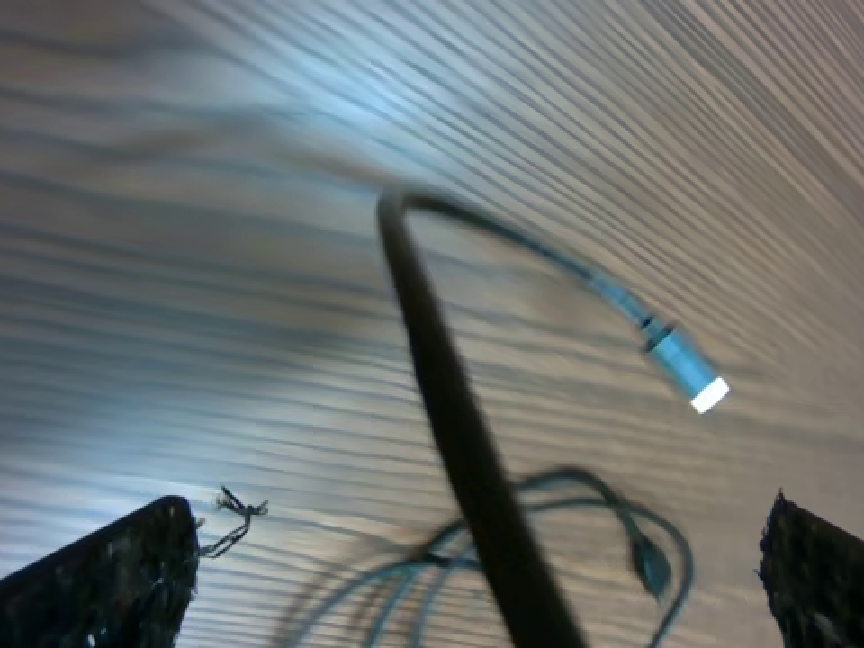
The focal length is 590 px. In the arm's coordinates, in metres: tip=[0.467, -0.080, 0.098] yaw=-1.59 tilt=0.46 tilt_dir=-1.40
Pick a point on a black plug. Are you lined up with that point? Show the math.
Black plug: at (652, 564)
Where the gripper would land: (338, 321)
Offset right in the picture ≈ 0.148 m
Offset up in the picture ≈ -0.159 m
Picture right, in the arm's axes = (cos(yaw), sin(yaw)) = (cos(-1.59), sin(-1.59)) = (-0.019, -1.000)
Picture up, in the arm's axes = (-sin(yaw), cos(yaw)) = (1.000, -0.019)
Move = offset right · picture right + offset up · picture up = 0.148 · (-0.019, -1.000) + (-0.159) · (1.000, -0.019) = (-0.162, -0.145) m
Goal = tip + move = (0.467, -0.080) + (-0.162, -0.145) = (0.305, -0.225) m
Distance to move = √((-0.162)² + (-0.145)²) = 0.217 m
Lined up (within 0.02 m)? 0.217 ≥ 0.02, so no
